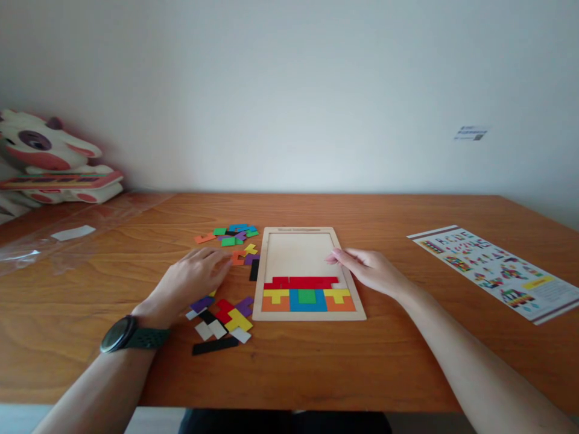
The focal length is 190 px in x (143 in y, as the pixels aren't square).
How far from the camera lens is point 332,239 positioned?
45.8cm

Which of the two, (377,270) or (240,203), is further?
(240,203)

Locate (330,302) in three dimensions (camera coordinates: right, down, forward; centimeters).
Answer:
(6.9, 19.0, 31.7)

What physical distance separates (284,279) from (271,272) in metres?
0.030

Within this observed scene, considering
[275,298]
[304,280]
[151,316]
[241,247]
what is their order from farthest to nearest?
[241,247] > [304,280] > [275,298] > [151,316]

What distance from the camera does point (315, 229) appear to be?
0.489 meters

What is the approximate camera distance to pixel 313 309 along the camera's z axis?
1.005ft

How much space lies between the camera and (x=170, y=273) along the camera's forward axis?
0.287 m

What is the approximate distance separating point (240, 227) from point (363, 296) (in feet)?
1.121

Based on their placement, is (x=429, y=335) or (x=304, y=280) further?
(x=304, y=280)

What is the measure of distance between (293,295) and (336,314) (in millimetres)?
77

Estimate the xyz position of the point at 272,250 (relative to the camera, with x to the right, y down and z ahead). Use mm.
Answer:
(-38, 99, 420)

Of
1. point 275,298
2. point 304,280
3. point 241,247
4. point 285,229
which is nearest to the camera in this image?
point 275,298

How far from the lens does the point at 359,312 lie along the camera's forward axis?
0.303 meters

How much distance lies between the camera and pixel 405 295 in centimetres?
26.9

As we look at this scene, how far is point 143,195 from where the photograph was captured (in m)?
0.667

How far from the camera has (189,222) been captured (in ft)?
1.697

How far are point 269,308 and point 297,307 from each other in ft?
0.149

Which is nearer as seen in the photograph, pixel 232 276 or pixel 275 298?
pixel 275 298

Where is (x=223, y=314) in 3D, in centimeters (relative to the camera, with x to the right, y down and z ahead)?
(-10.6, 20.6, 29.6)

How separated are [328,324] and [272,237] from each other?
9.81 inches

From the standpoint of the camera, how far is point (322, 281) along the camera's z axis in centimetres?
35.2

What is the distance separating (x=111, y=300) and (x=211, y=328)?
0.659 feet
